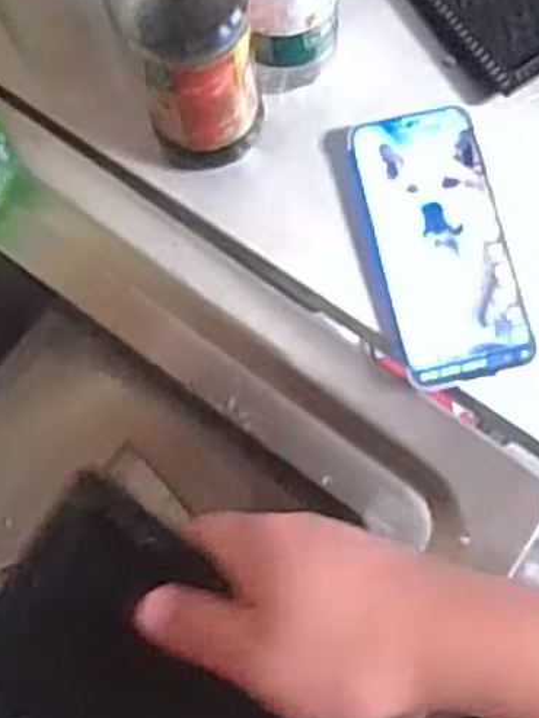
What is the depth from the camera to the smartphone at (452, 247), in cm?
57.8
